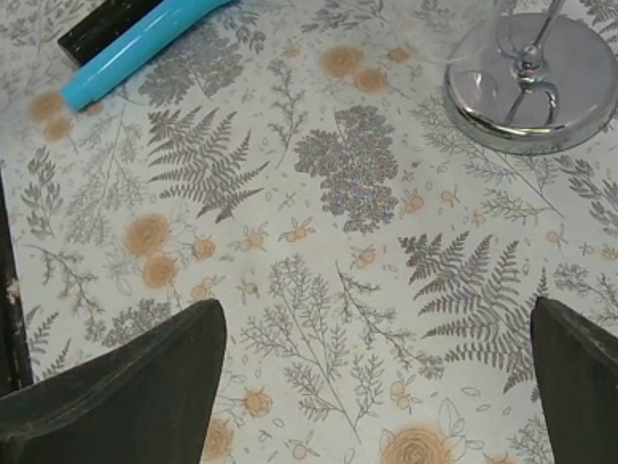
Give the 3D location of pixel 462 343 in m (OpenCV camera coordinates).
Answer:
(0.107, 0.077, 0.425)

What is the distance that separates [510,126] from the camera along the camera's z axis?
48.3 cm

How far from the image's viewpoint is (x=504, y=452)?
383 mm

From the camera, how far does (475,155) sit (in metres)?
0.500

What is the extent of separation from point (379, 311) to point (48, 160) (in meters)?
0.360

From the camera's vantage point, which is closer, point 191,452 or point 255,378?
point 191,452

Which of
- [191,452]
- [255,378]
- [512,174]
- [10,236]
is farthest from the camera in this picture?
[10,236]

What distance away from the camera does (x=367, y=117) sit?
548mm

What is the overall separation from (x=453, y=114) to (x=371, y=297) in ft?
0.567

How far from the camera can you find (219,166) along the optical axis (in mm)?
562

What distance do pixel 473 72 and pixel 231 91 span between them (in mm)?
229

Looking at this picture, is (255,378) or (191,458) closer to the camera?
(191,458)

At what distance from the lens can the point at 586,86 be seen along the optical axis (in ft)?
1.586

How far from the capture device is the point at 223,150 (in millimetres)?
569

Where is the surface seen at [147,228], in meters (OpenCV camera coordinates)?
(-0.135, -0.003, 0.546)

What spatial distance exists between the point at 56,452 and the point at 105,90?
0.601 m

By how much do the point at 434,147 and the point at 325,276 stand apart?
14.3 centimetres

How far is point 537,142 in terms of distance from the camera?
478mm

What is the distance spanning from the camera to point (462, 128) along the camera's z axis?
1.671ft

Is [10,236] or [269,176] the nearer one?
[269,176]

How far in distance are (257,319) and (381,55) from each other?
0.903 ft

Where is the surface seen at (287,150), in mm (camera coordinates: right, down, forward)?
(-18, -71, 551)

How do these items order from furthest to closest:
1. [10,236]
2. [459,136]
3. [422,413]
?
[10,236] > [459,136] > [422,413]
